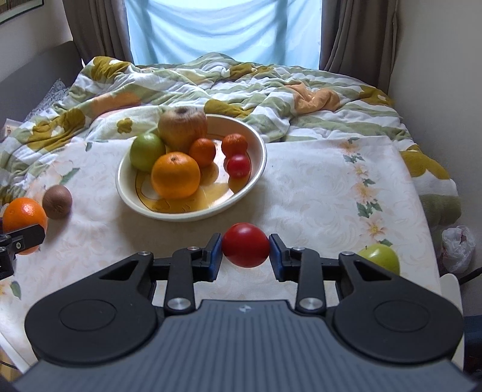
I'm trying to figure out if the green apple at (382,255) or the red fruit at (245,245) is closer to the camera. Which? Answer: the red fruit
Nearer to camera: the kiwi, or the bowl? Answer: the kiwi
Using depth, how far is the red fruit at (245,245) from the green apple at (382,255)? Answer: 12.4 centimeters
